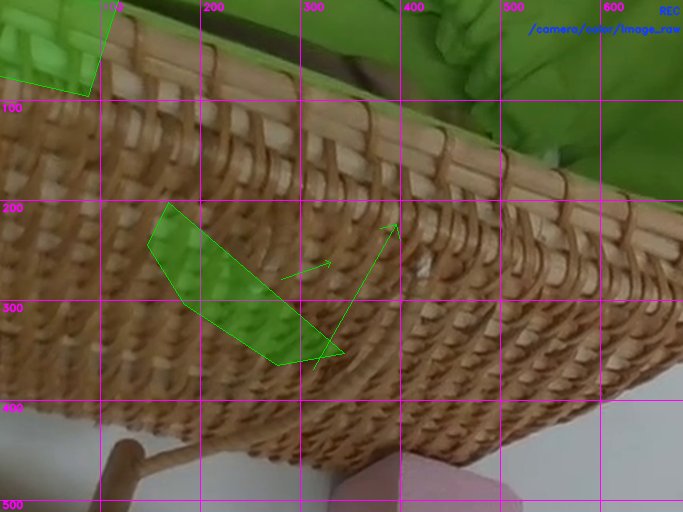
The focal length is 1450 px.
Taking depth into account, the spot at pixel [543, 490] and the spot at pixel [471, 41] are 0.130 m apart.
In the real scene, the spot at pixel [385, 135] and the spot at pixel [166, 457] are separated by 0.095 m, point to point.
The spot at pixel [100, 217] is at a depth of 0.261 m.
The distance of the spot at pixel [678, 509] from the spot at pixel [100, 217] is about 0.246 m.
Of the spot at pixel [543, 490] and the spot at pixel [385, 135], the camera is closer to the spot at pixel [385, 135].
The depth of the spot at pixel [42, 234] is 0.268 m.
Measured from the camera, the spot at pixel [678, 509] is 0.443 m away.
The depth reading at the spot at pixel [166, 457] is 0.312 m.
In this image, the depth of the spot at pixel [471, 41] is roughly 0.423 m.
